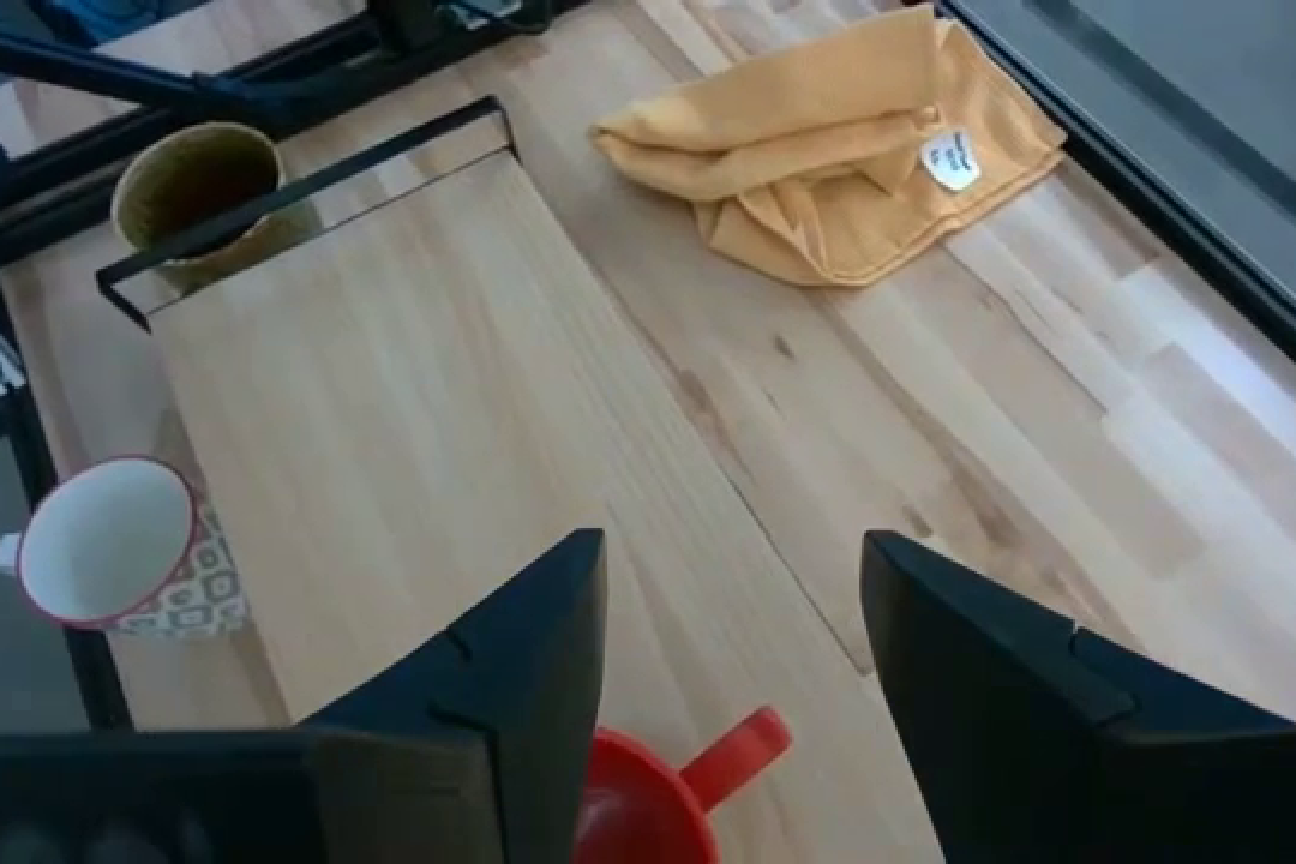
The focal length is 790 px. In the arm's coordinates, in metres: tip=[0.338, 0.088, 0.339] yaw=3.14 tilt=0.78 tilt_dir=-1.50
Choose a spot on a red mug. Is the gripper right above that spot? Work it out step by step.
Red mug: pixel (649, 802)
Where the gripper would land: (747, 697)
Gap right in the image ≈ -0.028 m
Gap up in the image ≈ -0.034 m
Image right, in the arm's axes = (cos(yaw), sin(yaw)) = (cos(3.14), sin(3.14)) = (-1.000, 0.002)
Image up, in the arm's axes = (-sin(yaw), cos(yaw)) = (-0.002, -1.000)
Move = gap right · image right + gap up · image up = -0.028 · (-1.000, 0.002) + (-0.034) · (-0.002, -1.000) = (0.028, 0.034) m
Goal = tip + move = (0.338, 0.088) + (0.028, 0.034) = (0.366, 0.122) m
Length of the move = √(0.028² + 0.034²) = 0.044 m
Lined up (within 0.02 m)? 0.044 ≥ 0.02, so no
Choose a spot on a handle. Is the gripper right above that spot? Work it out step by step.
Handle: pixel (757, 742)
Where the gripper would land: (747, 697)
Gap right in the image ≈ 0.002 m
Gap up in the image ≈ -0.019 m
Image right, in the arm's axes = (cos(yaw), sin(yaw)) = (cos(3.14), sin(3.14)) = (-1.000, 0.002)
Image up, in the arm's axes = (-sin(yaw), cos(yaw)) = (-0.002, -1.000)
Move = gap right · image right + gap up · image up = 0.002 · (-1.000, 0.002) + (-0.019) · (-0.002, -1.000) = (-0.002, 0.019) m
Goal = tip + move = (0.338, 0.088) + (-0.002, 0.019) = (0.336, 0.107) m
Length of the move = √((-0.002)² + 0.019²) = 0.019 m
Lined up (within 0.02 m)? 0.019 < 0.02, so yes
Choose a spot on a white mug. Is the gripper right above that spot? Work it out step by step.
White mug: pixel (121, 565)
Where the gripper would land: (747, 697)
Gap right in the image ≈ -0.296 m
Gap up in the image ≈ 0.064 m
Image right, in the arm's axes = (cos(yaw), sin(yaw)) = (cos(3.14), sin(3.14)) = (-1.000, 0.002)
Image up, in the arm's axes = (-sin(yaw), cos(yaw)) = (-0.002, -1.000)
Move = gap right · image right + gap up · image up = -0.296 · (-1.000, 0.002) + 0.064 · (-0.002, -1.000) = (0.296, -0.065) m
Goal = tip + move = (0.338, 0.088) + (0.296, -0.065) = (0.634, 0.023) m
Length of the move = √(0.296² + (-0.065)²) = 0.303 m
Lined up (within 0.02 m)? 0.303 ≥ 0.02, so no
